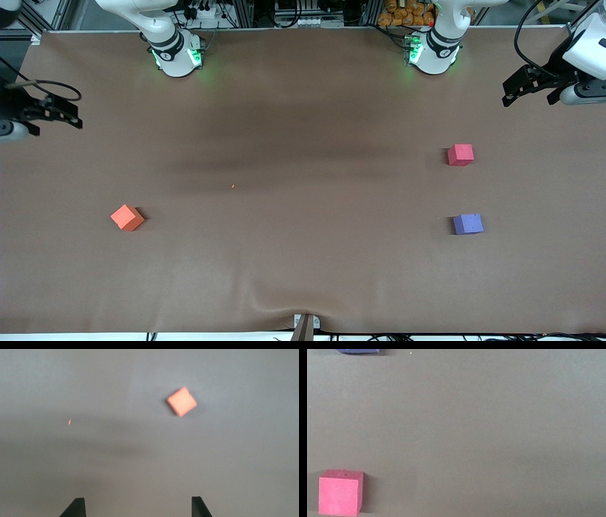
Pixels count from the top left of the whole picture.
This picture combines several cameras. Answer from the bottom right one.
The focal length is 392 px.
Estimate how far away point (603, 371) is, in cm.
61.4
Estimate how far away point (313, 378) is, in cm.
62.5
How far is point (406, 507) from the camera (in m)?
0.65
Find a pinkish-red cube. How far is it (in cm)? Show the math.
Position in the image: (341, 492)
Edge pixels: (318, 491), (362, 494)
Size in pixels = √((362 - 318)² + (494 - 491)²) = 44 px
True size ≈ 6.7 cm
Depth = focal length · true size / size in pixels = 392 · 6.7 / 44 = 59.7 cm
